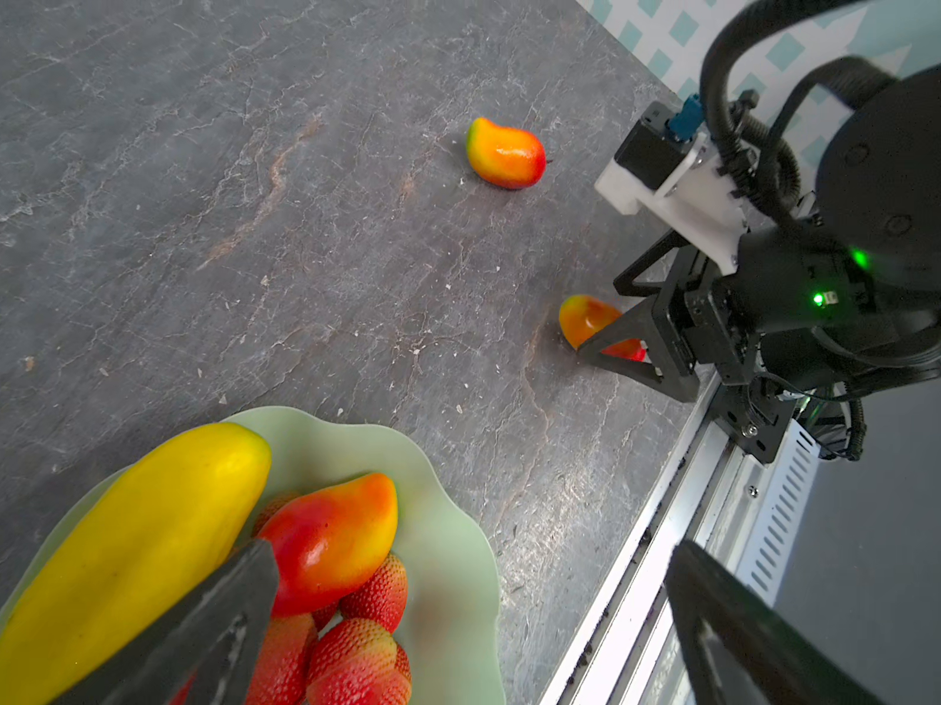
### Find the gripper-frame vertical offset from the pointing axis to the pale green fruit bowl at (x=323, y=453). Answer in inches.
2.6 in down.

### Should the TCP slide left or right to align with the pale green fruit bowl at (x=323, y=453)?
Left.

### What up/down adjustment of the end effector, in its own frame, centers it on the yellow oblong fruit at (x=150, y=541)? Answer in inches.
1.7 in down.

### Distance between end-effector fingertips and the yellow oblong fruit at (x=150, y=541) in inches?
5.3 in.

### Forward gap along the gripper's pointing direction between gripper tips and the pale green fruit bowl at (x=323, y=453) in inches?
4.4 in.

